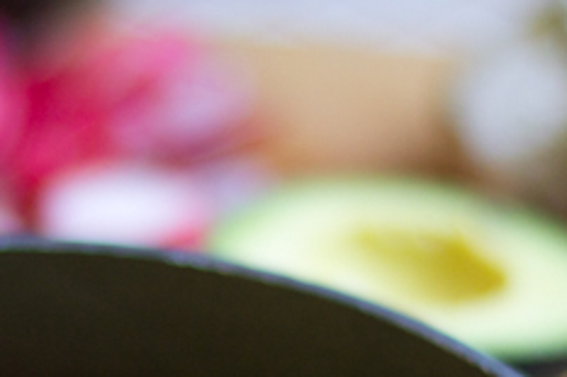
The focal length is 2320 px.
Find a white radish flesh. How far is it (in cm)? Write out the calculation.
Location: (125, 205)
Edge pixels: (40, 203), (212, 210)
Size in pixels = sqrt((212 - 40)^2 + (210 - 203)^2) = 172 px
Real size: about 3.7 cm
Distance from the camera = focal length * real size / size in pixels = 2320 * 3.7 / 172 = 49.9 cm
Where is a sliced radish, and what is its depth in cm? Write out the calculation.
Location: (144, 93)
Edge pixels: (35, 69), (254, 120)
Size in pixels = sqrt((254 - 35)^2 + (120 - 69)^2) = 225 px
Real size: about 5.2 cm
Distance from the camera = focal length * real size / size in pixels = 2320 * 5.2 / 225 = 53.6 cm
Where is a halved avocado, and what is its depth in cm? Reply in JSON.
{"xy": [441, 261], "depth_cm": 48.8}
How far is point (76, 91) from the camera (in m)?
0.53
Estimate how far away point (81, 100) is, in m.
0.53
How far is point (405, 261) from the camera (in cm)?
48.9
